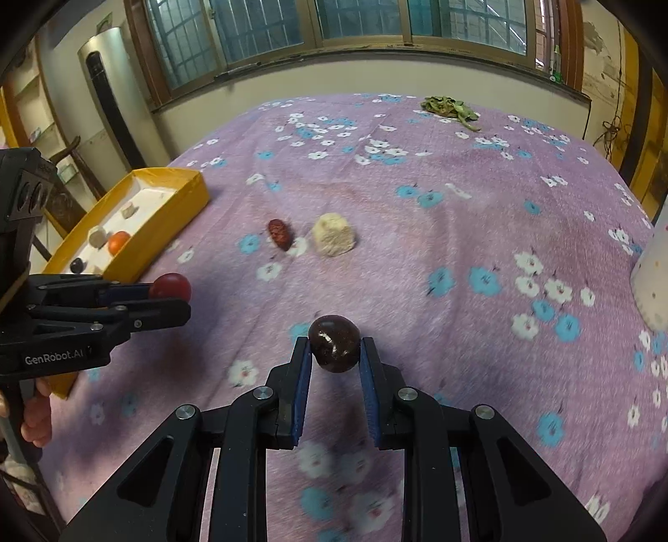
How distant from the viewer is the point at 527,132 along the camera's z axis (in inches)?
12.47

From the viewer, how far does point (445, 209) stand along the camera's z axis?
196 millimetres

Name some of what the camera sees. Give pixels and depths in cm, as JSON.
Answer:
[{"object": "dark brown glossy fruit", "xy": [334, 342], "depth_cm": 11.1}]

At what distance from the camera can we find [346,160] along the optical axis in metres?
0.279

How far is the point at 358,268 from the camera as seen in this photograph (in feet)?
0.583

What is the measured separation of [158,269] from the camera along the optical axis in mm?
218

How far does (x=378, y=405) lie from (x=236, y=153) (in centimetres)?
41.6

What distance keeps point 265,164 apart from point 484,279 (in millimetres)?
291

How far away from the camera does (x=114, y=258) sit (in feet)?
0.591

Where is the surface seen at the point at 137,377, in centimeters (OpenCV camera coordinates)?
(-15.1, 7.7, 14.6)

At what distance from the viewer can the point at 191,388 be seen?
0.139 metres

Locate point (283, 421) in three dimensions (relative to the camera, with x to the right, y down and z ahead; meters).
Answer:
(-0.014, 0.042, 0.066)

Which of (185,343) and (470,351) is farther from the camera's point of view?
(185,343)

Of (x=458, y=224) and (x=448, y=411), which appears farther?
(x=458, y=224)

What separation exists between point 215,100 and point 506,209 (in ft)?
5.594

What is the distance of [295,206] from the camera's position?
0.763ft

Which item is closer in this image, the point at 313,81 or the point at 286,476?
the point at 286,476

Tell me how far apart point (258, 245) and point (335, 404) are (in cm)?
14.3
